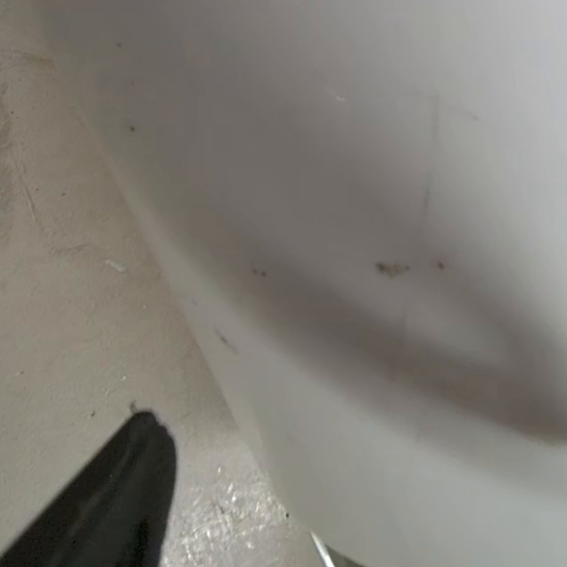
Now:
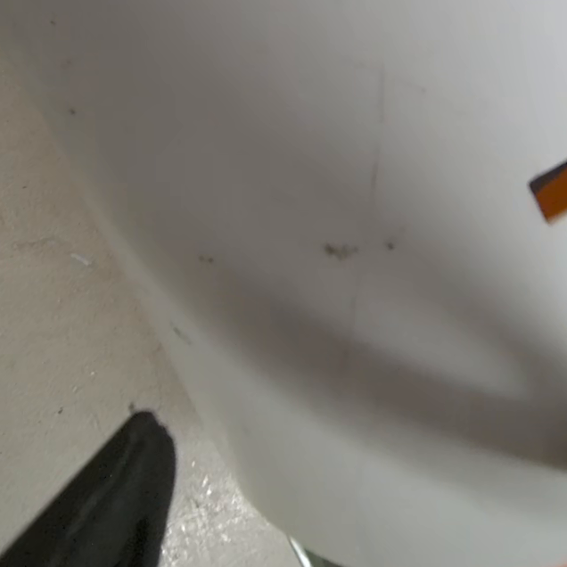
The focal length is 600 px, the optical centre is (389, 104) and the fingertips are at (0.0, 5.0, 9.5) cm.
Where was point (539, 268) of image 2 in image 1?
out of view
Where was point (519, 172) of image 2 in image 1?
[566, 197]
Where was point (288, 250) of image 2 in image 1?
[339, 265]
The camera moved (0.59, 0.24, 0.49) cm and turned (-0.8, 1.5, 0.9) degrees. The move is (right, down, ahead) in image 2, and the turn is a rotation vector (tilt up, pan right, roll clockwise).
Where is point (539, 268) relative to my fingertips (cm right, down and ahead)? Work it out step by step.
Match in image 1: out of view, so can't triangulate
Depth by eye: about 8.9 cm
Right of the camera = (x - centre x) * depth / focal length = (539 - 389) * 8.9 / 600 = 2.2 cm
Down from the camera = (y - centre y) * depth / focal length = (268 - 104) * 8.9 / 600 = 2.4 cm
From the fingertips = (right, down, depth) - fingertips = (2.2, 2.4, 8.9) - (0.0, 5.0, 9.5) = (2.2, -2.6, -0.6) cm
Would the fingertips close on that exact spot? no
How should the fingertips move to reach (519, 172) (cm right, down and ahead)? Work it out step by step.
Match in image 1: (566, 197)
Lens distortion: small
Without the rotation = (566, 197) rotated by (0.8, -1.5, -0.9) degrees = (550, 185)
Parallax in x = 550 - 519 = 31 px
Pixels from centre = 550 - 389 = 161 px
Depth = (focal length * move right - pixels from centre * move ahead) / parallax = (600 * 0.59 - 161 * 0.49) / 31 = (354 - 78.89) / 31 = 275.11 / 31 = 8.9 cm
Right of the camera = (x - centre x) * depth / focal length = (519 - 389) * 8.9 / 600 = 1.9 cm
Down from the camera = (y - centre y) * depth / focal length = (172 - 104) * 8.9 / 600 = 1.0 cm
From the fingertips = (right, down, depth) - fingertips = (1.9, 1.0, 8.9) - (0.0, 5.0, 9.5) = (1.9, -4.0, -0.6) cm
Would the fingertips close on that exact spot? no
